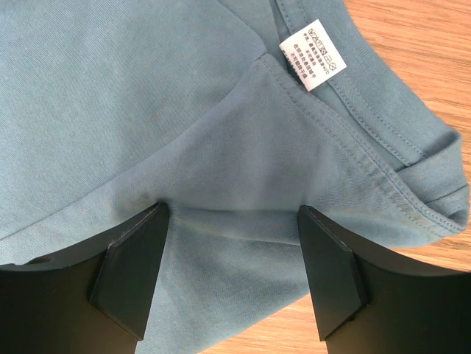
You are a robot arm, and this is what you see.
> Could you tell me whether the label seen at (310, 51) would fit into a gap 0.05 m wide? Write 1 for yes and 0 for no.
1
> How far is it from the label seen at (310, 51) over to the cloth seen at (137, 103)? I need it in metres.
0.086 m
